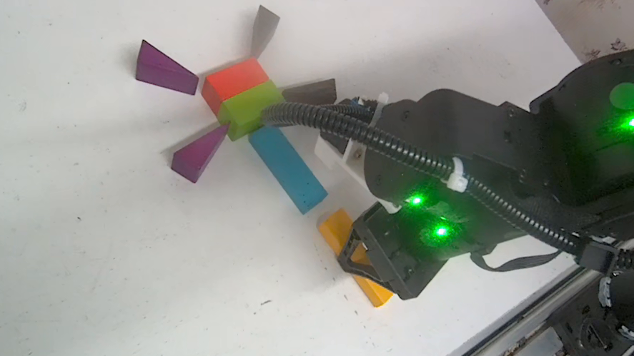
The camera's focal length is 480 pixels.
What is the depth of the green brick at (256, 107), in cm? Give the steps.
Real span: about 6.5 cm
Opposite edges: (222, 123), (281, 96)
Apparent span = sqrt((281 - 222)^2 + (123 - 96)^2) = 65 px
Depth = focal length * real span / apparent span = 480 * 6.5 / 65 = 48.0 cm
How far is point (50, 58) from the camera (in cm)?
45.0
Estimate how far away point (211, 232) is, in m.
0.431
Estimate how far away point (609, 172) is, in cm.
23.9
